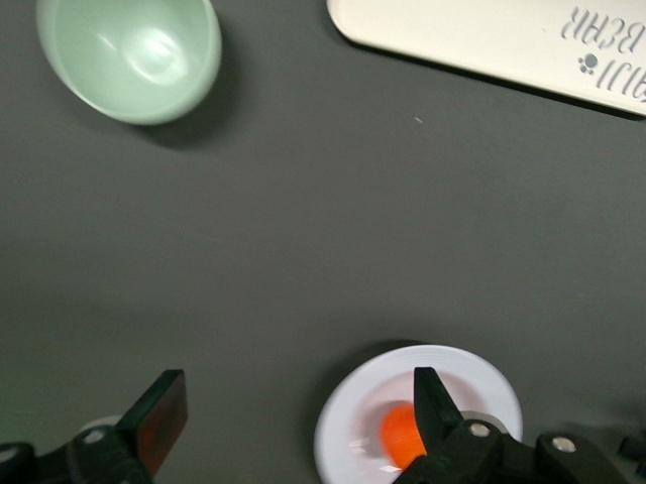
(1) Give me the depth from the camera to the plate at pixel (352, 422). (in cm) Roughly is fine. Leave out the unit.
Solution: 42
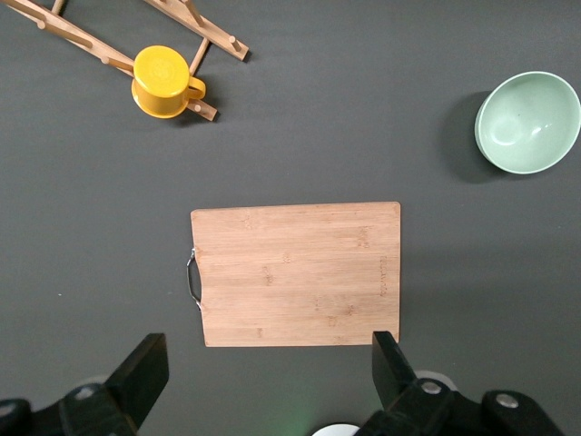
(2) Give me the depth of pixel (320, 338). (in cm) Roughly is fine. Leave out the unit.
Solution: 59
